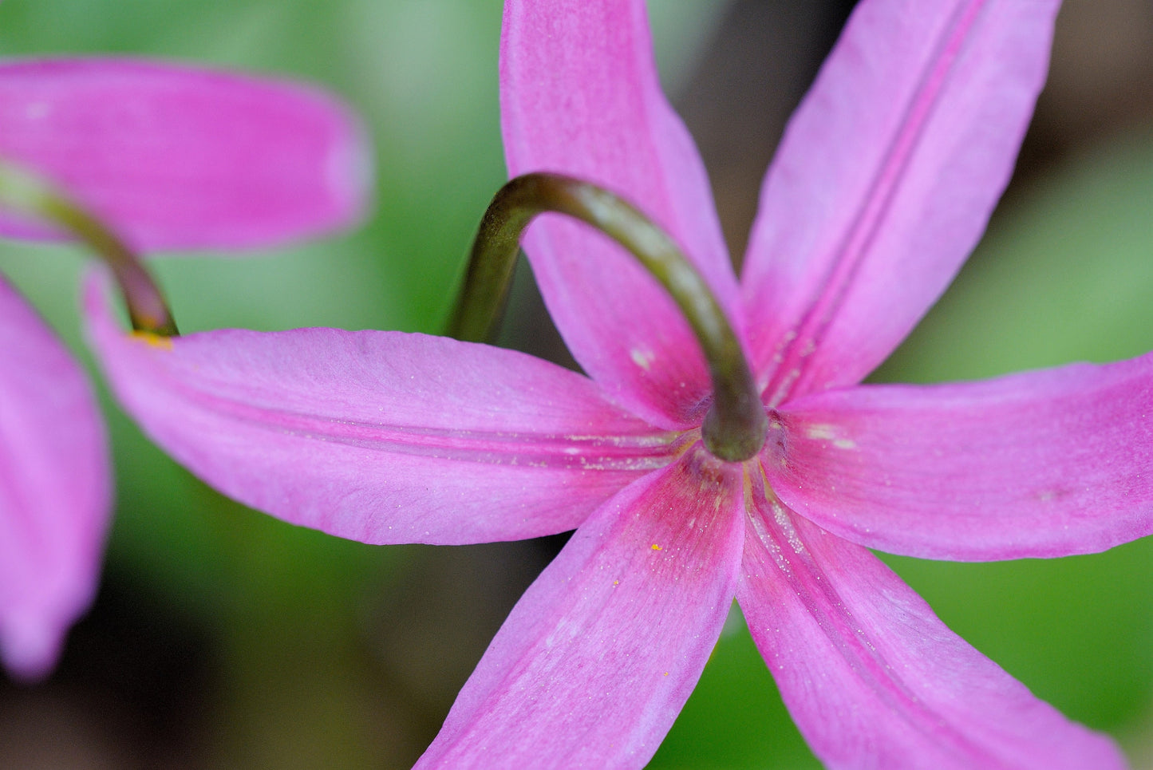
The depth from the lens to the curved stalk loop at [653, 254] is 9.5cm.
